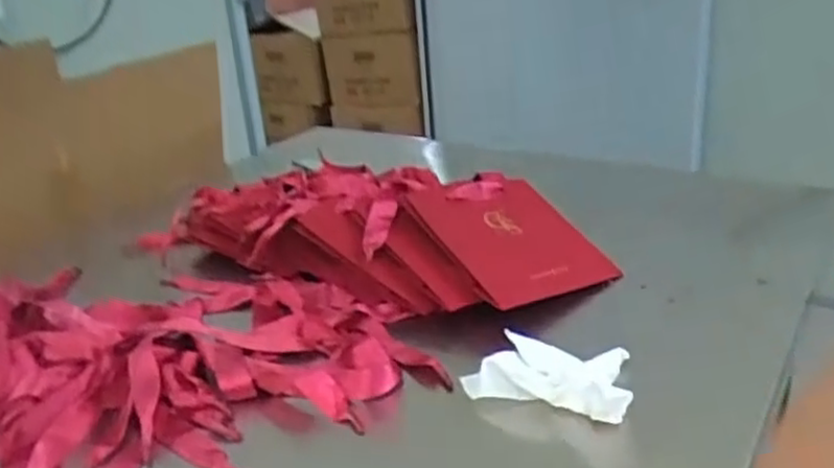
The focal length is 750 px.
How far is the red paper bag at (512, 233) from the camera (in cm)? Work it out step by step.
Opposite edges: (405, 194), (621, 275)
Physical span ~ 19.7 cm
Apparent span = sqrt((621 - 405)**2 + (275 - 194)**2) = 231 px
Depth = focal length * physical span / apparent span = 750 * 19.7 / 231 = 64.0 cm
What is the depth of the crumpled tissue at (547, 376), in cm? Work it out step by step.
Opposite edges: (459, 377), (627, 407)
Physical span ~ 11.3 cm
Apparent span = sqrt((627 - 459)**2 + (407 - 377)**2) = 171 px
Depth = focal length * physical span / apparent span = 750 * 11.3 / 171 = 49.6 cm
